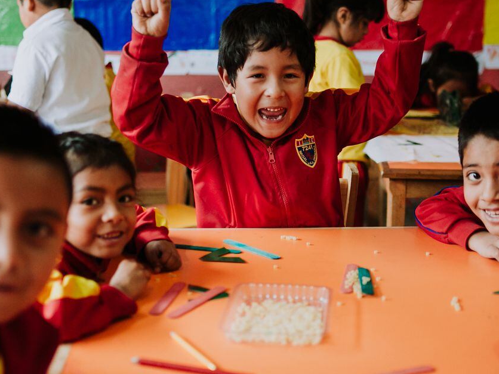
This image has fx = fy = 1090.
Prompt: Can you tell me whether the clear plastic tray located at [274, 294] or the paper on desk located at [413, 148] is closer to the camera?
Response: The clear plastic tray.

Prompt: I want to know how far the clear plastic tray located at [274, 294] is from the paper on desk located at [413, 148]. No need to be exact.
Response: 1.3 meters.

